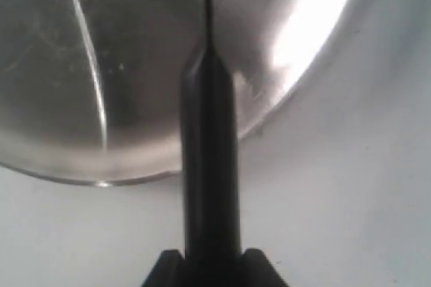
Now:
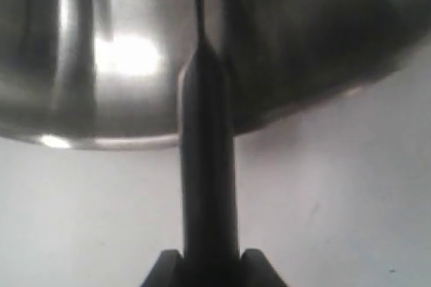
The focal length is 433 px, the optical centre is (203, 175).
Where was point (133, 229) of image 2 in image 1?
[121, 245]
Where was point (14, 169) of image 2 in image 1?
[53, 208]
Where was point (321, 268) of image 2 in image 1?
hidden
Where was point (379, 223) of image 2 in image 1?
[260, 241]
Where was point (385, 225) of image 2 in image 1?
[264, 243]
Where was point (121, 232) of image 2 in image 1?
[114, 248]
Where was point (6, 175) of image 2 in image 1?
[48, 212]
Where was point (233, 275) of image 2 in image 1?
on the gripper
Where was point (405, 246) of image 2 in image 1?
[278, 256]
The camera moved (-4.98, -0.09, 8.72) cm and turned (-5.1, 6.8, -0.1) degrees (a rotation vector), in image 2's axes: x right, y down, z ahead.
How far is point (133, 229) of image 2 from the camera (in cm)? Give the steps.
In image 1: (121, 245)
Lens distortion: small
Without the rotation = (121, 245) rotated by (5.1, -6.8, 0.1) degrees = (67, 207)
Parallax in x = 67 − 133 = -66 px
Pixels from centre = 67 − 203 = -136 px
Depth = (focal length × move right − pixels from centre × move ahead) ÷ parallax = (433 × (-4.98) − (-136) × 8.72) ÷ (-66) = (-2156.34 − (-1185.92)) ÷ (-66) = -970.42 ÷ (-66) = 14.7 cm
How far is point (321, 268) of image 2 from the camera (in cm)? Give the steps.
In image 1: hidden, so can't triangulate
Estimated depth ≈ 14.0 cm
